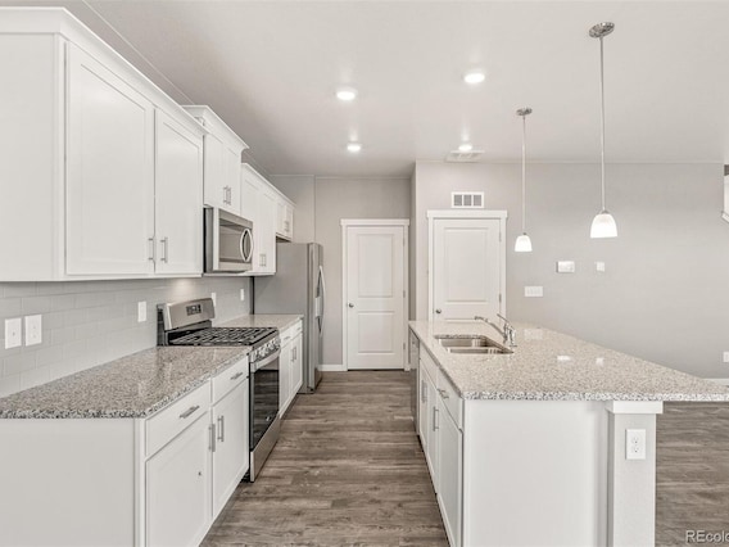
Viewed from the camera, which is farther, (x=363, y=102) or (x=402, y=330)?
(x=402, y=330)

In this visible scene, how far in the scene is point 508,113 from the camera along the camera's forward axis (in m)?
3.53

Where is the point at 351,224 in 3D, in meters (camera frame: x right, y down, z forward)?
(-0.19, -0.68, 5.92)

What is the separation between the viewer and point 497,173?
5.18m

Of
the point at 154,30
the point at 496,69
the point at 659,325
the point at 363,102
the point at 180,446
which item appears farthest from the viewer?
the point at 659,325

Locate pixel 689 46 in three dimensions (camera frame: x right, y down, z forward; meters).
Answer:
(1.88, -1.31, 2.52)

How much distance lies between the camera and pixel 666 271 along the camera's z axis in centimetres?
525

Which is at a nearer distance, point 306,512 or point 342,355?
point 306,512

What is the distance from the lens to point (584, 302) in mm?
5193

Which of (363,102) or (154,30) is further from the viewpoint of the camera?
(363,102)

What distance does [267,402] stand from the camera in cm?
311

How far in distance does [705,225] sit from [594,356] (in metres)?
4.08

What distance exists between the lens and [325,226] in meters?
5.93

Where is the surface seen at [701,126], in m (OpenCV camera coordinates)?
(3.04, -1.33, 3.94)

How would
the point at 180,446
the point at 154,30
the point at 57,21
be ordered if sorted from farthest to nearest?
the point at 154,30 → the point at 180,446 → the point at 57,21

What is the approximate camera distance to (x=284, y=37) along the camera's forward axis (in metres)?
2.36

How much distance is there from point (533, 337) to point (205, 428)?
7.58 feet

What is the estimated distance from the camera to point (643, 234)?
5.22 meters

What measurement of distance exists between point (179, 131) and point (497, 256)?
385cm

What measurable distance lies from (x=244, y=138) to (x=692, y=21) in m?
3.47

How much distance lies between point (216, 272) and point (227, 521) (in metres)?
1.49

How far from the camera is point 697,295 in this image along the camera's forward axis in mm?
5262

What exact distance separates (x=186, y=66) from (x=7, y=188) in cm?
151
